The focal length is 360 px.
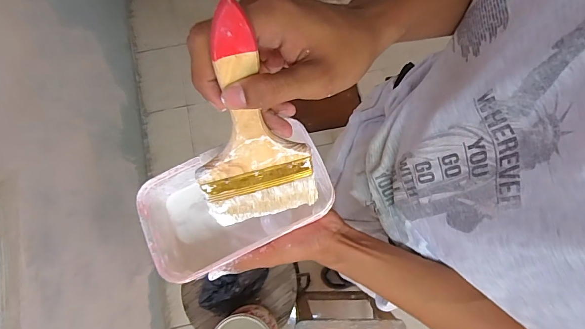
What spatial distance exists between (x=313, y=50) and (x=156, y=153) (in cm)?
147.3

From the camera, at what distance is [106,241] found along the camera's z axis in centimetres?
115.8

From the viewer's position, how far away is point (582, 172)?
0.188 metres

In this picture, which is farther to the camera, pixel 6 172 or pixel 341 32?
pixel 6 172

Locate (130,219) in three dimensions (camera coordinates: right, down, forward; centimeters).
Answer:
(-57.0, 19.4, 129.2)

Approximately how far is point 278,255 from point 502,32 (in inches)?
11.46

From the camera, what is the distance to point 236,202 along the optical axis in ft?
1.023

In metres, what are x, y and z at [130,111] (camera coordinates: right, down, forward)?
(-0.675, -0.221, 1.526)

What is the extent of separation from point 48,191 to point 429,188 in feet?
3.138

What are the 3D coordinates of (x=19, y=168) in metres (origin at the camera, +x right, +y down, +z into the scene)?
(-0.631, 0.010, 0.861)

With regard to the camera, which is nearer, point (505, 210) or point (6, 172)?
point (505, 210)

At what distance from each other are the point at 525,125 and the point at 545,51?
50 millimetres

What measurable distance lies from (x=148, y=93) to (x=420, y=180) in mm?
1597

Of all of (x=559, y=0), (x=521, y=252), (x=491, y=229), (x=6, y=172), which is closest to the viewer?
(x=559, y=0)

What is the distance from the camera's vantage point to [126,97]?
1516 mm

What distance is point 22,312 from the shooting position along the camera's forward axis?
78.9 centimetres

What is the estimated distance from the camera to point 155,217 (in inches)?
15.08

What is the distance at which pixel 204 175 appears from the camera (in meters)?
0.279

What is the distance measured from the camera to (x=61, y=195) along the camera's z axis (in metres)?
0.981

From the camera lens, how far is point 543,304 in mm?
235

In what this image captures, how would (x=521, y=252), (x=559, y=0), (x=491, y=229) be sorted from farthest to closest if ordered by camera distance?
(x=491, y=229)
(x=521, y=252)
(x=559, y=0)

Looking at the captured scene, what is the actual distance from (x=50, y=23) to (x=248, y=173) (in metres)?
1.167
